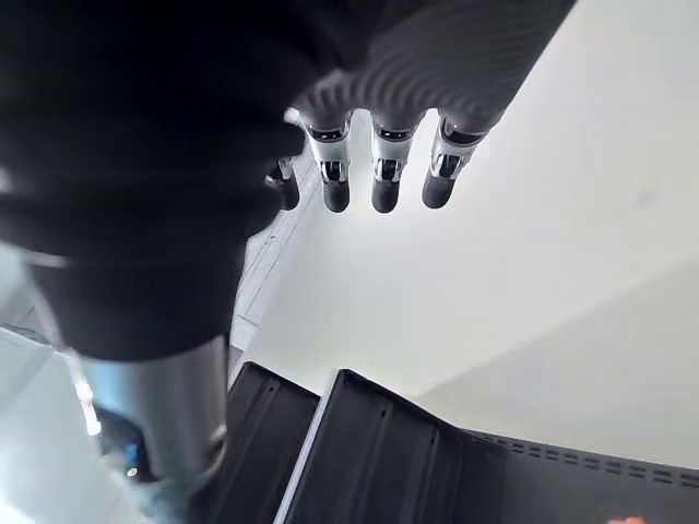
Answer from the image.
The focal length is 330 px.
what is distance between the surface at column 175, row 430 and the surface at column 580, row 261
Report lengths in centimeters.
Roughly 65.6 cm

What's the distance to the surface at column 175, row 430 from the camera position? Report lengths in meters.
Roughly 0.077 m

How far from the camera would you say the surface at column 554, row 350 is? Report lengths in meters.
Roughly 0.548 m

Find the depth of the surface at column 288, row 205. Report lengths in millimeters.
Roughly 180 mm

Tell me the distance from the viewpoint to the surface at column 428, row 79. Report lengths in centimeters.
Roughly 7.5 cm

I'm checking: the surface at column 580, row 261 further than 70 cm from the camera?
No

